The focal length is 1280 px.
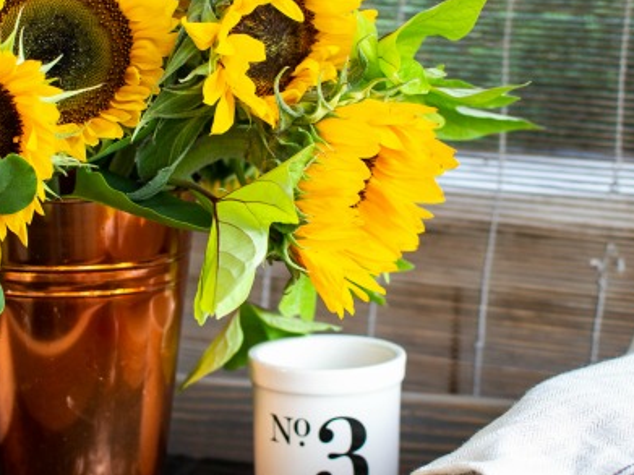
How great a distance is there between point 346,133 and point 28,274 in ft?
0.66

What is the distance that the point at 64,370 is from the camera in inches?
29.1

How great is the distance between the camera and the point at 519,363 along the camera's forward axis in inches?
39.1

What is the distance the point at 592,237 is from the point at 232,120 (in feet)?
1.28

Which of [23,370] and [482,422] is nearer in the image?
[23,370]

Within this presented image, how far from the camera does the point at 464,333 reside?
1.00 meters

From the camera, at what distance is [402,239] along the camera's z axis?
701mm

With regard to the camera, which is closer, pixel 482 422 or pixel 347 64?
pixel 347 64

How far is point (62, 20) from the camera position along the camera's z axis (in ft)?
2.15

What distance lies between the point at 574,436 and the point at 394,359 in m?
0.16

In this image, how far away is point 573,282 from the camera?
97 centimetres

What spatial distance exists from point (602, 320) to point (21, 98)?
525mm

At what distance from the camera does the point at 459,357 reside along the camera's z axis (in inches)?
39.6

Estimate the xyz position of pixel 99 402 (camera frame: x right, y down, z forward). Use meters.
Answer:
(-0.13, 0.10, 0.75)

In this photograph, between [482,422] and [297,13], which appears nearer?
[297,13]

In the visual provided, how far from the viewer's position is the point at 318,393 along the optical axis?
30.0 inches

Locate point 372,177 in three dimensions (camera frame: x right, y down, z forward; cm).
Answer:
(3, -3, 70)

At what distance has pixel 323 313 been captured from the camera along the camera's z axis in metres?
1.03

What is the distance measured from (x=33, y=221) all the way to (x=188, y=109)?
11 centimetres

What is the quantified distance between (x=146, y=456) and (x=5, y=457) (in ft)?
0.28

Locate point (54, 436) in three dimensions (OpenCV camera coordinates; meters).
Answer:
(-0.16, 0.12, 0.75)
